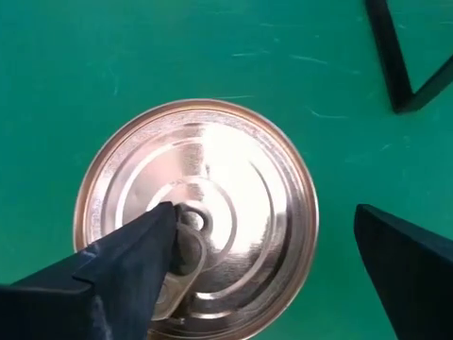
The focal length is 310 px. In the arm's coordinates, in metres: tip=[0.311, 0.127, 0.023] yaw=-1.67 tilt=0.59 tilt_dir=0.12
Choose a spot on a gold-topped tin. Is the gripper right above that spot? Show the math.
Gold-topped tin: pixel (196, 212)
Where the gripper would land: (271, 222)
Error right in the image: about -0.026 m
Error up in the image: about 0.003 m
Image right, in the arm's axes = (cos(yaw), sin(yaw)) = (cos(-1.67), sin(-1.67)) = (-0.099, -0.995)
Image up, in the arm's axes = (-sin(yaw), cos(yaw)) = (0.995, -0.099)
Move = error right * image right + error up * image up = -0.026 * (-0.099, -0.995) + 0.003 * (0.995, -0.099) = (0.006, 0.026) m
Target = tip + move = (0.311, 0.127) + (0.006, 0.026) = (0.317, 0.153) m
Length of the move = sqrt(0.006^2 + 0.026^2) = 0.027 m
Lined up (within 0.02 m)? 0.027 >= 0.02, so no
